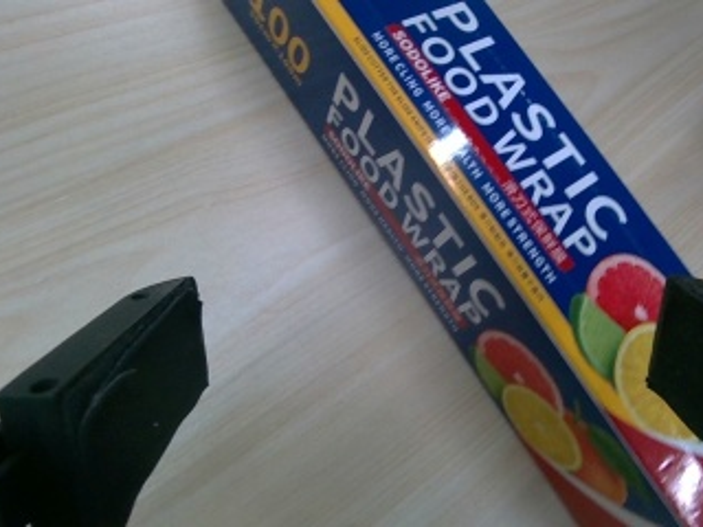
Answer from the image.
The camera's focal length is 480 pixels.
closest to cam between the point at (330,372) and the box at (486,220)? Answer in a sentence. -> Of the point at (330,372) and the box at (486,220), the one in front from the camera's view is the box at (486,220).
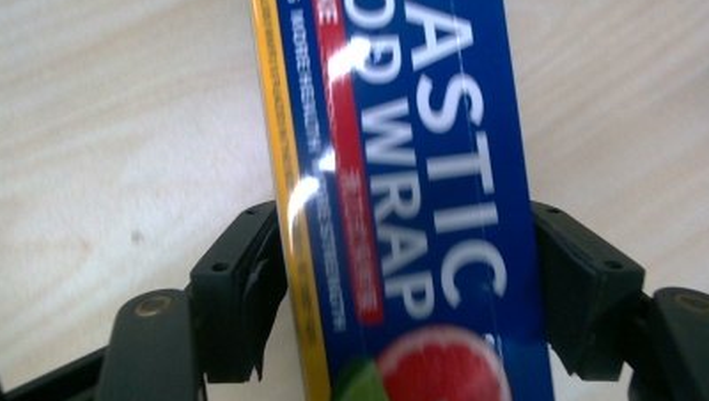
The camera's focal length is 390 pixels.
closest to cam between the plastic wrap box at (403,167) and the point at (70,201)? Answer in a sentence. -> Of the plastic wrap box at (403,167) and the point at (70,201), the one in front from the camera's view is the plastic wrap box at (403,167).
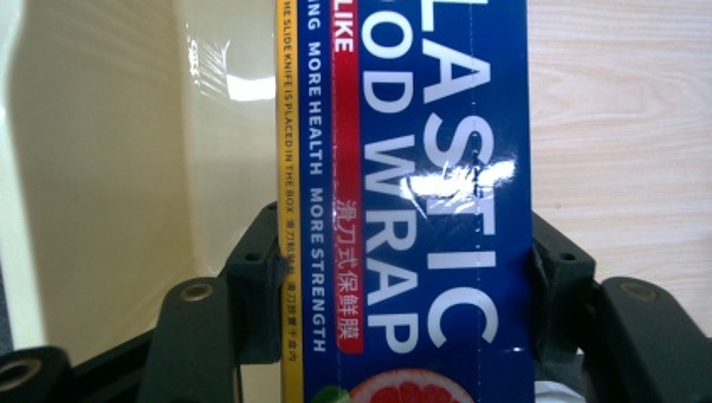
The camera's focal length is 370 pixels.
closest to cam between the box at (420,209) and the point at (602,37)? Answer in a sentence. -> Of the box at (420,209) and the point at (602,37), the one in front from the camera's view is the box at (420,209).
